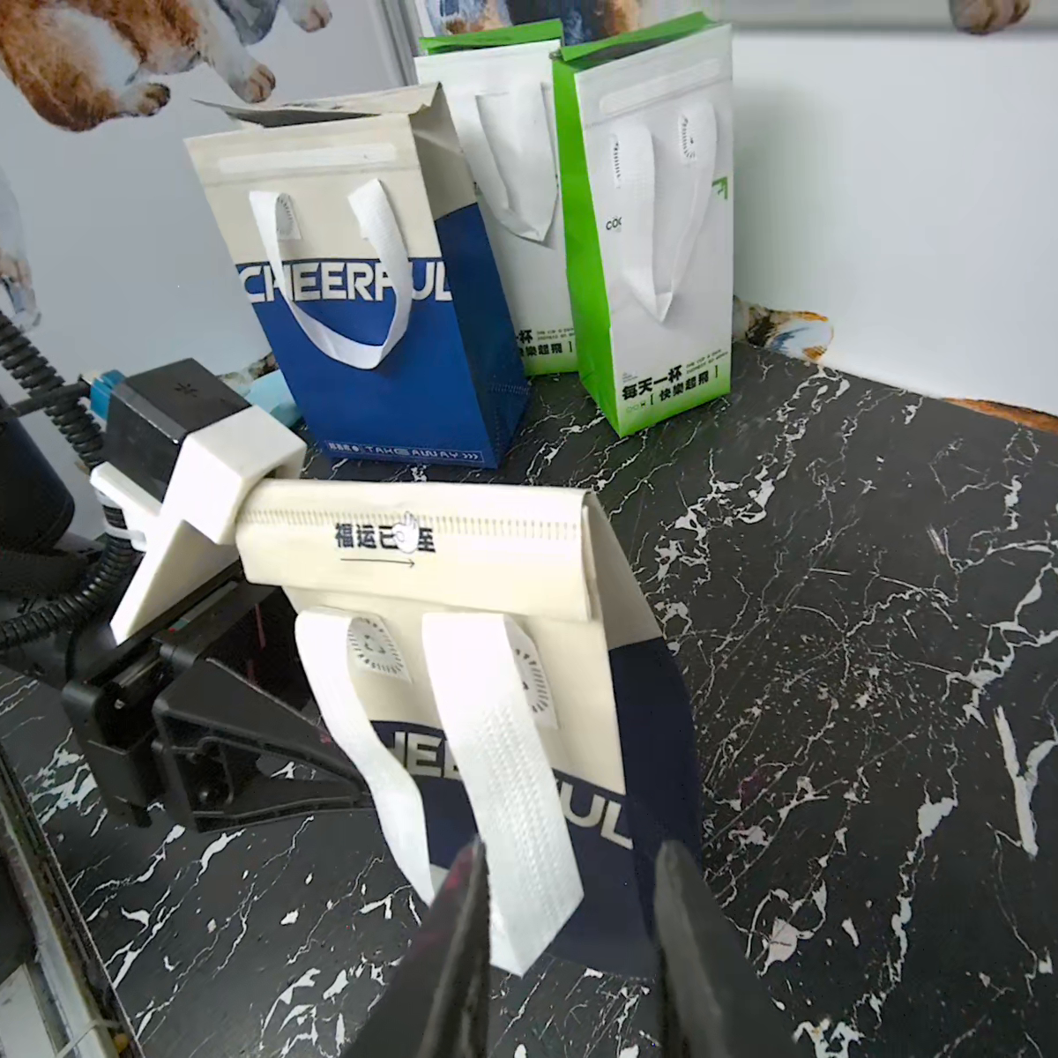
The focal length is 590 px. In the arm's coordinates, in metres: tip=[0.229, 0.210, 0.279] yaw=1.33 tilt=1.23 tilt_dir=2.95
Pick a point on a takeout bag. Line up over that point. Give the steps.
Takeout bag: at (484, 651)
Going straight down, the gripper lands at: (660, 1051)
Error right in the image: about -0.028 m
Error up in the image: about 0.055 m
Image right, in the arm's axes = (cos(yaw), sin(yaw)) = (cos(1.33), sin(1.33)) = (0.238, 0.971)
Image up, in the arm's axes = (-sin(yaw), cos(yaw)) = (-0.971, 0.238)
Move = error right * image right + error up * image up = -0.028 * (0.238, 0.971) + 0.055 * (-0.971, 0.238) = (-0.060, -0.014) m
New position = tip + move = (0.229, 0.210) + (-0.060, -0.014) = (0.169, 0.196) m
Length of the move = sqrt((-0.060)^2 + (-0.014)^2) = 0.062 m
Lined up before moving (within 0.02 m)? 0.062 >= 0.02, so no
